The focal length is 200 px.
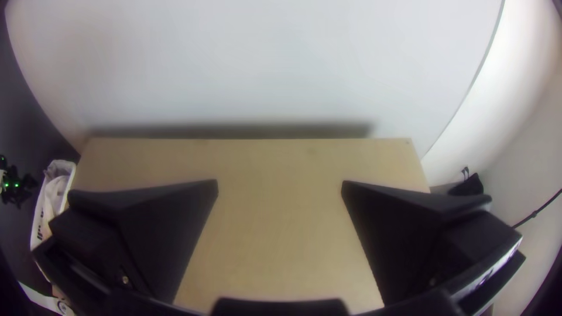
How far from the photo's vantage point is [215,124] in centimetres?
66.8

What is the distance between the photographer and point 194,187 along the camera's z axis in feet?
0.268

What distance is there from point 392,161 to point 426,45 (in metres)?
0.341

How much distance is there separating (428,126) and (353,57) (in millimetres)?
482

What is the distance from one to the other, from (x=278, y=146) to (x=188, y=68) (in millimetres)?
330

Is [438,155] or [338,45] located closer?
[338,45]

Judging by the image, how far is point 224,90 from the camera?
55.9 centimetres

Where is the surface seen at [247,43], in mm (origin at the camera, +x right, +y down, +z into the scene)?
(-81, -220, 447)

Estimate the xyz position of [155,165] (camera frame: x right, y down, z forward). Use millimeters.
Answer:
(-362, 91, 491)

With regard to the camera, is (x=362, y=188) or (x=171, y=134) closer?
(x=362, y=188)

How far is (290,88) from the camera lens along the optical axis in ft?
1.818

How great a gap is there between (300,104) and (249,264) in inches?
17.78

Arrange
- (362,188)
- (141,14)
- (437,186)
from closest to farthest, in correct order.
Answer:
(362,188) < (141,14) < (437,186)

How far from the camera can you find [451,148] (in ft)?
2.549

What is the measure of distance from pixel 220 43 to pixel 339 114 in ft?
1.365

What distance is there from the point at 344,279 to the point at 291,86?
49.3 cm

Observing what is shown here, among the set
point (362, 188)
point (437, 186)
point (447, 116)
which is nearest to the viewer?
point (362, 188)

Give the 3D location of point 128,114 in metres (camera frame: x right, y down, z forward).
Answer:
(-0.609, -0.076, 0.628)

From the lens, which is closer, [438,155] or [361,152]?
[361,152]

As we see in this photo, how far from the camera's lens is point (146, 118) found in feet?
2.117

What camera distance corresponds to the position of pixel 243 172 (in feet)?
1.565

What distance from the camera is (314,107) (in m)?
0.606

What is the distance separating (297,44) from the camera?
1.476 feet
